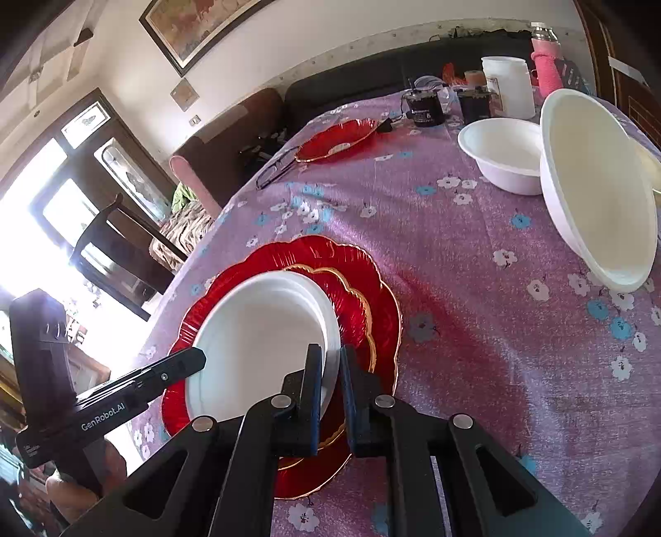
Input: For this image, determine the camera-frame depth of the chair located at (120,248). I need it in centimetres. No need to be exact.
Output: 76
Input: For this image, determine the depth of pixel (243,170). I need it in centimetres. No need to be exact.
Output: 137
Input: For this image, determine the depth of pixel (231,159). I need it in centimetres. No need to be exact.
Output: 129
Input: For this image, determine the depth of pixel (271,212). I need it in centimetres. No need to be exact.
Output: 37
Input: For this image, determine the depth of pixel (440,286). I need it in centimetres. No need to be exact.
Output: 18
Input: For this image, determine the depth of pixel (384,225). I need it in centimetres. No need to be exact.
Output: 24
